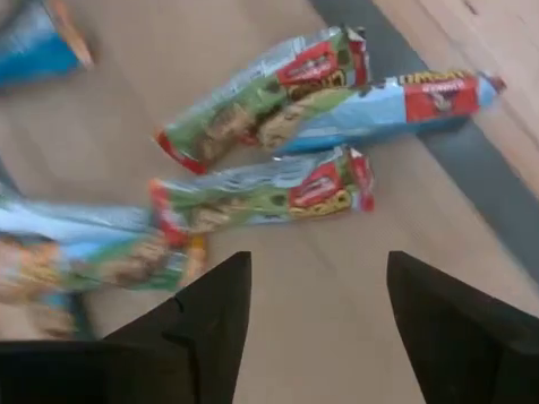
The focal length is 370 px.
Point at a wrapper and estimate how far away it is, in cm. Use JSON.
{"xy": [313, 185], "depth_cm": 19.1}
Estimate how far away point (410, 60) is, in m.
0.197
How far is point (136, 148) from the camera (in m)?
0.247
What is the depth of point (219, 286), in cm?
8.0
